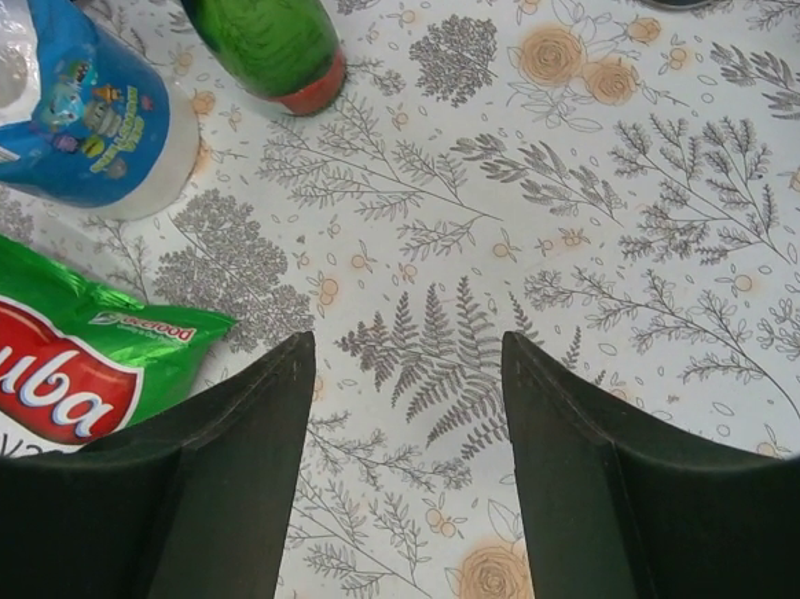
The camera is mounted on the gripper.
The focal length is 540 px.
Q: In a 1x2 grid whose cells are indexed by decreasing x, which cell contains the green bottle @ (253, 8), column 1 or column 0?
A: column 1
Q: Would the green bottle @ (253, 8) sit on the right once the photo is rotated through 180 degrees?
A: yes
